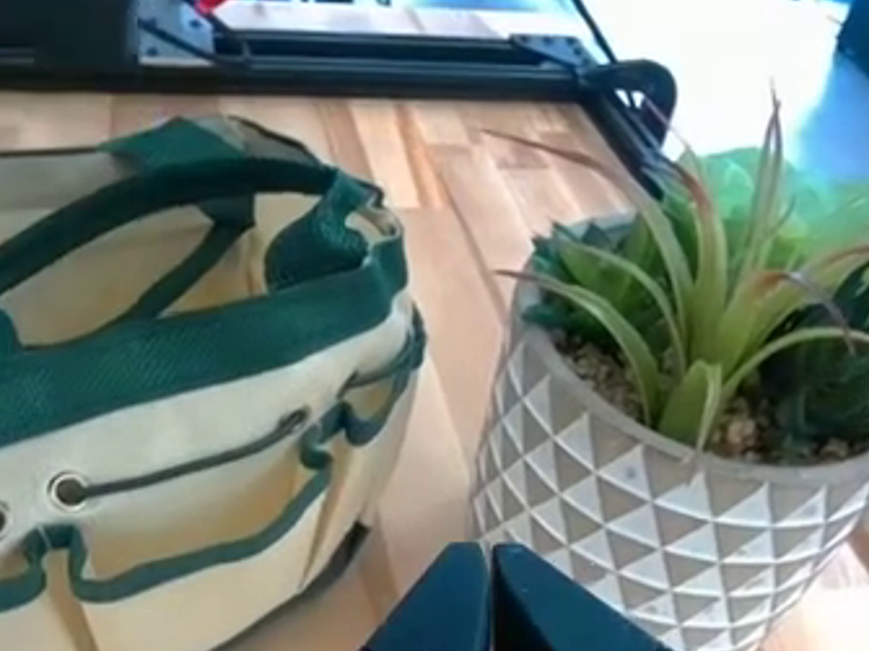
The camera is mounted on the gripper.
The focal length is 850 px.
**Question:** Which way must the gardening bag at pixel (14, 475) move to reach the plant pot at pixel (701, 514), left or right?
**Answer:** right

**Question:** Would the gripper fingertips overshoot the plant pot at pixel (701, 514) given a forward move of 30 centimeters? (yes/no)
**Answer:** yes

